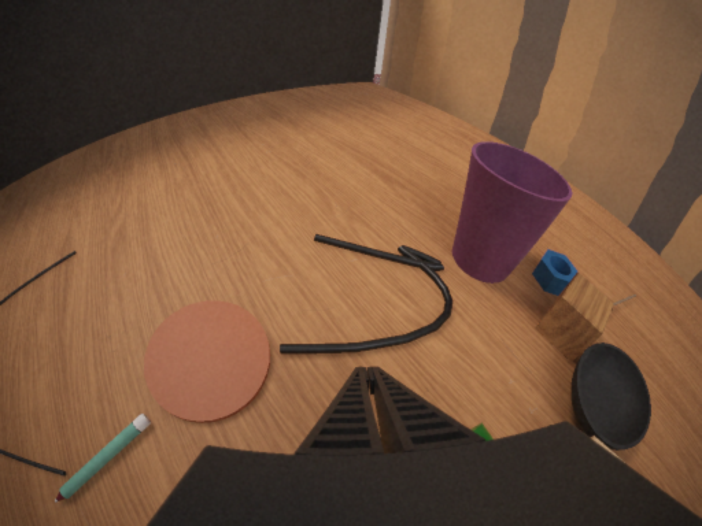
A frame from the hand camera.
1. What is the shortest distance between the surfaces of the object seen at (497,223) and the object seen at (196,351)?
6.5 inches
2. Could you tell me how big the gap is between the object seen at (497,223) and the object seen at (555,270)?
0.9 inches
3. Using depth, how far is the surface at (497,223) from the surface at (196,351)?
8.6 inches
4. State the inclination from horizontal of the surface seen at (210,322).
0 degrees
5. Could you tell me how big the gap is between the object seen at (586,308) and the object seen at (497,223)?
1.7 inches
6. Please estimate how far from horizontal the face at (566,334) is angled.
90 degrees
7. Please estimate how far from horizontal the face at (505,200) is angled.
82 degrees
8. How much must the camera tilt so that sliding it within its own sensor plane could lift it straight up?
46 degrees
